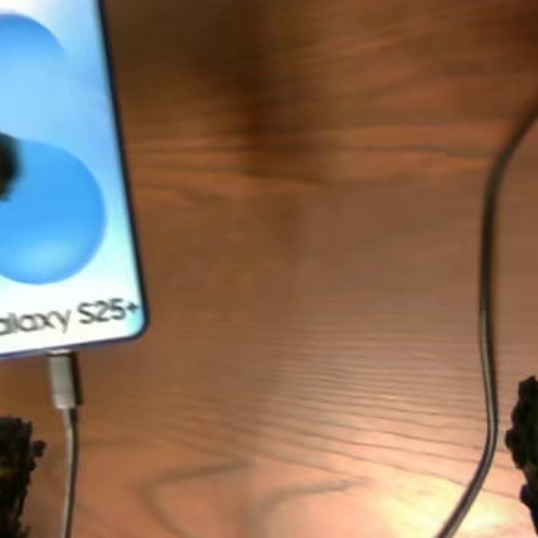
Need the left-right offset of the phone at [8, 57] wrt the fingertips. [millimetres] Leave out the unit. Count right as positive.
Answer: -90
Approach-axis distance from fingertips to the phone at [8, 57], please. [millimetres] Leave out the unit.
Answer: 121
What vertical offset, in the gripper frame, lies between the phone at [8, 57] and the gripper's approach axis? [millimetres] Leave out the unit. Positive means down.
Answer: -68
